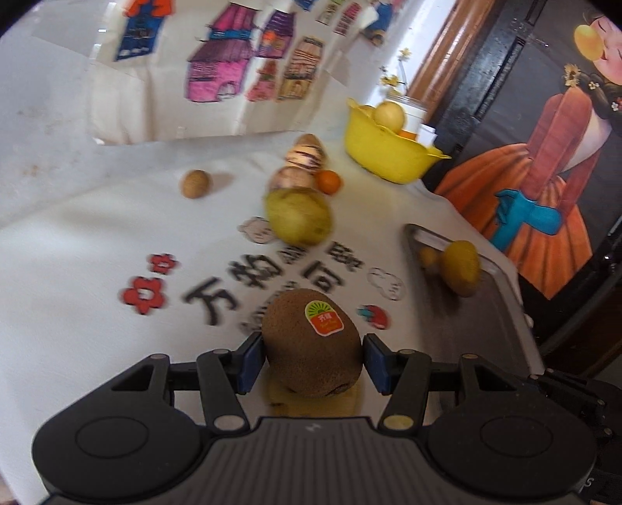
**Question:** Should a gripper that must stay clear of the painting at pixel x=217, y=72 avoid moving right from the sticker at pixel x=320, y=314, as seen by the camera?
**Answer:** no

**Question:** Is it untrue that the sticker at pixel x=320, y=314 is not right of the painting at pixel x=217, y=72?
**Answer:** yes

**Question:** In 'the painting at pixel x=217, y=72 is ___ the camera than the sticker at pixel x=320, y=314', which phrase, closer to or farther from, would make the sentence right?
**Answer:** farther from

